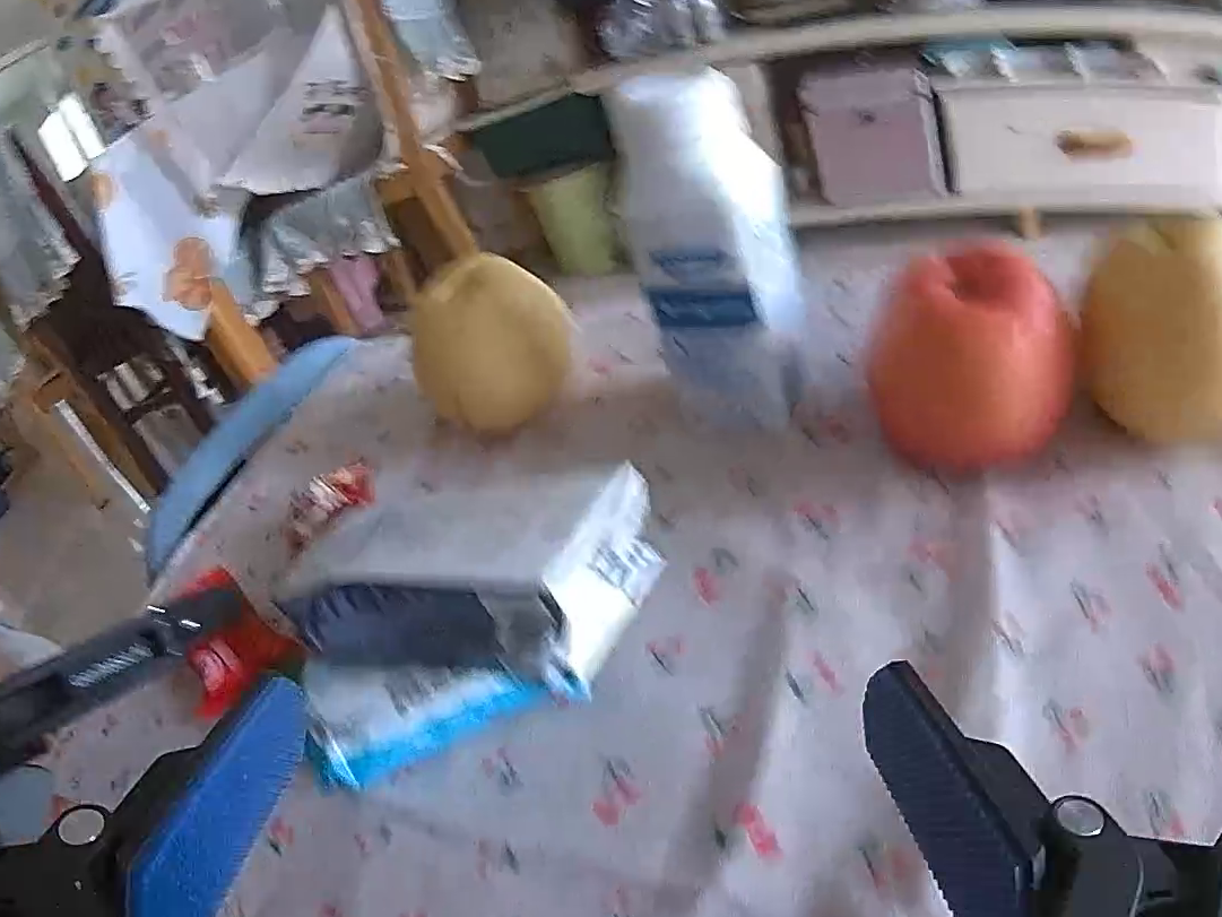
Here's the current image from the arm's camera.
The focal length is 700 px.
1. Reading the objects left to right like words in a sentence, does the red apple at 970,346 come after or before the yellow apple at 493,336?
After.
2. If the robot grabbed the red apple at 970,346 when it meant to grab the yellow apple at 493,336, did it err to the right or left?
Right.
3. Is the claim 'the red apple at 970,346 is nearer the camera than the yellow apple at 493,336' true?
Yes.
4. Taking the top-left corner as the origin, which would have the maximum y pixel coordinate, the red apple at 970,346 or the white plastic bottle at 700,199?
The red apple.
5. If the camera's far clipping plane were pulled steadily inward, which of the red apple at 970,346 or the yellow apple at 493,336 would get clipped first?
The yellow apple.
